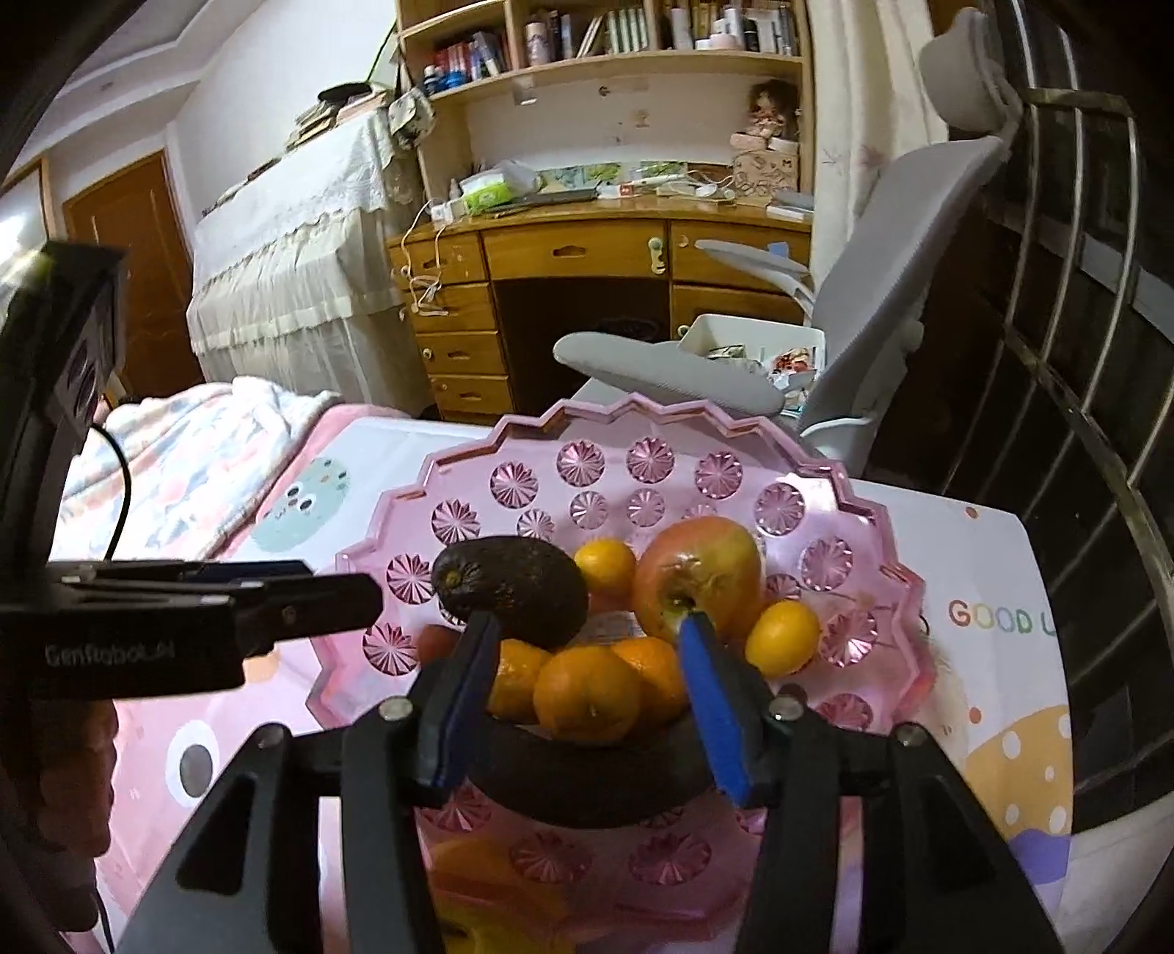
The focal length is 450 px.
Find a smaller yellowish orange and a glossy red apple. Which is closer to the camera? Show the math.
Smaller yellowish orange: pixel (605, 561), depth: about 23.4 cm
Glossy red apple: pixel (703, 564), depth: about 18.5 cm
Compare the depths: 18.5 < 23.4
Closer to the camera: glossy red apple
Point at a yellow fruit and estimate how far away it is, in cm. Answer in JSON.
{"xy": [784, 637], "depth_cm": 17.5}
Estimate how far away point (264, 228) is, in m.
1.157
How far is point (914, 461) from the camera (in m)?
0.717
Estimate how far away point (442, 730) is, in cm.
7.3
